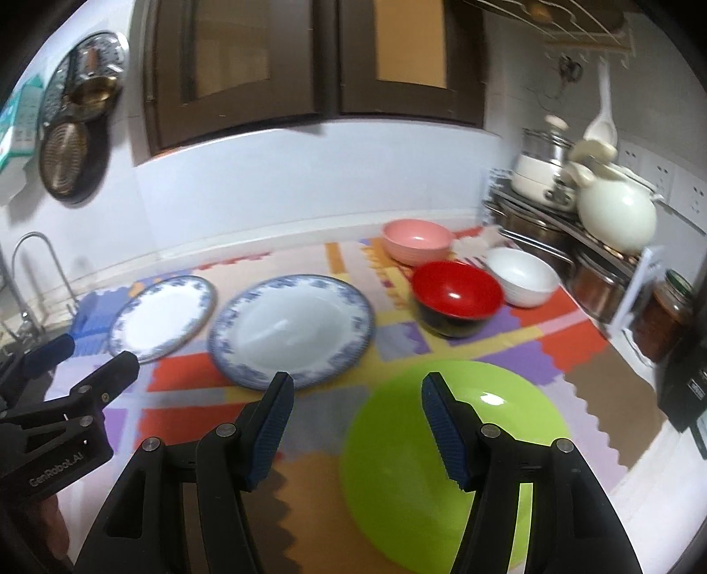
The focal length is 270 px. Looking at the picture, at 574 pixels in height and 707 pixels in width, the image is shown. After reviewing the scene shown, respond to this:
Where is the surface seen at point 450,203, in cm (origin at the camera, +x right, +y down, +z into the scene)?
(20.4, -22.3, 55.2)

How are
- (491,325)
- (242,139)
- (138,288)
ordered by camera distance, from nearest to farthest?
(491,325)
(242,139)
(138,288)

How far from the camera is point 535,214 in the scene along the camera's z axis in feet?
1.337

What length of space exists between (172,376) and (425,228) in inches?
19.32

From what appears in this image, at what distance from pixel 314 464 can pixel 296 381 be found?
0.091 metres

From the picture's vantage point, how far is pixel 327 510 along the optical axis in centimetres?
17.5

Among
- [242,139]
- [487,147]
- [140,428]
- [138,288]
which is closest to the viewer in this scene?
[140,428]

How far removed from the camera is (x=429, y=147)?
465mm

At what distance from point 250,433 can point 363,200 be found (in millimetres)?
498

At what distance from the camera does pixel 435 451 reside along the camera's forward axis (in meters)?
0.210

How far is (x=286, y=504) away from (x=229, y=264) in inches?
16.59

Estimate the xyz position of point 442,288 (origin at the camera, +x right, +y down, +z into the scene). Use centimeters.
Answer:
(11.5, -2.1, 36.0)

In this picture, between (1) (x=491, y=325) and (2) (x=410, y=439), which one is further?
(1) (x=491, y=325)

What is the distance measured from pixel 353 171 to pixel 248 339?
0.350m

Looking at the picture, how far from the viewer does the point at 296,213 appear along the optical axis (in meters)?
0.491

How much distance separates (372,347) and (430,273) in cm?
12.7

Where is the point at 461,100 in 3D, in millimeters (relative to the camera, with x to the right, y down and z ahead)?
(237, -467, 461)

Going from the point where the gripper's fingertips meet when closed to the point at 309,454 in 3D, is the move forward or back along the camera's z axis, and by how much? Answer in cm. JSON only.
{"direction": "forward", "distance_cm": 8.8}

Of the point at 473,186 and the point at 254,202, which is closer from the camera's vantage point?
the point at 254,202

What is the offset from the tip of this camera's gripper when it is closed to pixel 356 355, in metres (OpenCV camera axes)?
(-0.003, 0.020, 0.168)

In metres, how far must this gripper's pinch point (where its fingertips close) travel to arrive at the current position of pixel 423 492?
0.141

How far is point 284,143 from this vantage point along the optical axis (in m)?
0.404

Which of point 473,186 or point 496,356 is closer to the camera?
point 496,356

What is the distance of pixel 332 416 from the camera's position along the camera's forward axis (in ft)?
0.823

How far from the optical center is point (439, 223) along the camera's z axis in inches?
21.96

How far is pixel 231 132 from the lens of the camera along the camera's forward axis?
37.6 cm

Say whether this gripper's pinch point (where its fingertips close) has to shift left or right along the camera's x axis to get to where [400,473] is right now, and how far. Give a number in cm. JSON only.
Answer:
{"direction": "right", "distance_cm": 3.4}
